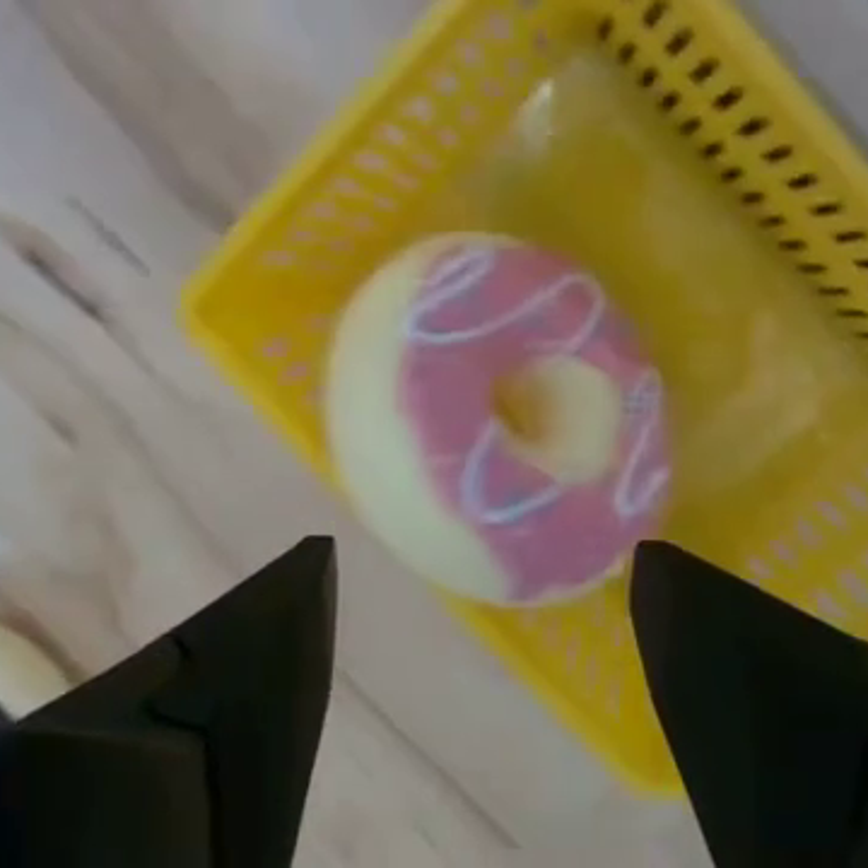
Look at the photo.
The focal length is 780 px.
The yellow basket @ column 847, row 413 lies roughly 0.133 metres from the fingertips.
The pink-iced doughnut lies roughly 0.046 metres from the fingertips.
